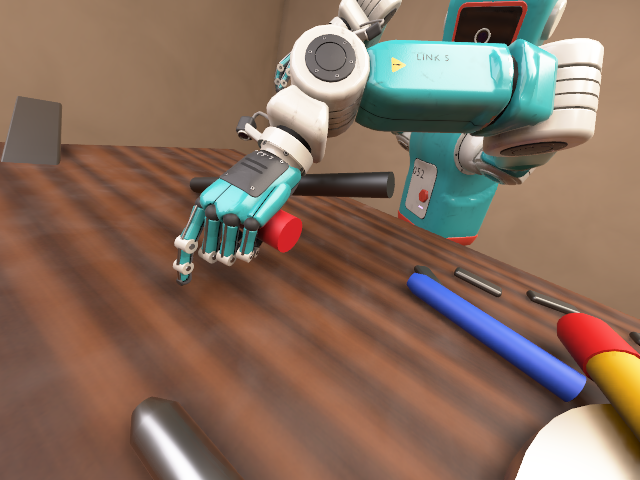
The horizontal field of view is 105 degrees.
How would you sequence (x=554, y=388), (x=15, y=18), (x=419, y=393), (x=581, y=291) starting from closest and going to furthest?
(x=419, y=393), (x=554, y=388), (x=15, y=18), (x=581, y=291)

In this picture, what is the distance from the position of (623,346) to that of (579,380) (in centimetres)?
4.5

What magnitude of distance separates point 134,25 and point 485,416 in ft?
7.420

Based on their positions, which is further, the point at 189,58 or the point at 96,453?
the point at 189,58

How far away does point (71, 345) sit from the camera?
0.135m

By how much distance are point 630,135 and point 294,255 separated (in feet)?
7.172

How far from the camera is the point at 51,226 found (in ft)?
0.705

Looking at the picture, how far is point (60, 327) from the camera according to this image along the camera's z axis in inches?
5.57

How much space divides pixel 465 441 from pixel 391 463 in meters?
0.051

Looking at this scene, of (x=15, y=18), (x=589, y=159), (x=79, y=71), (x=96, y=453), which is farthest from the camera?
(x=589, y=159)

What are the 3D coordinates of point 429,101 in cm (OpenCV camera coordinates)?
(8.1, -10.2, 18.1)

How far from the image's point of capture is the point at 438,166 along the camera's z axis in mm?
517

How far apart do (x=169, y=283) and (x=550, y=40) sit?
2278 millimetres

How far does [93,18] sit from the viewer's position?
1.323 metres

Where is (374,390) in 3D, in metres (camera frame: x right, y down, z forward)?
(0.034, 0.095, 0.155)

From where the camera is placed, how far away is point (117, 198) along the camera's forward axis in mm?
285

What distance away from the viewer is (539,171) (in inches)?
64.03

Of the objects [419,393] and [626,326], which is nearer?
[419,393]

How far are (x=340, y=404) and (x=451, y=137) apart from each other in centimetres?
49.7

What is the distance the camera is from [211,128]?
84.53 inches

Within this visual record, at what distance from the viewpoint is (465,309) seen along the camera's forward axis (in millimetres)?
222

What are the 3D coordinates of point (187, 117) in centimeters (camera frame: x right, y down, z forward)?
(-104.6, -96.7, 194.2)

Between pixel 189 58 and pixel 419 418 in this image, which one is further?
pixel 189 58
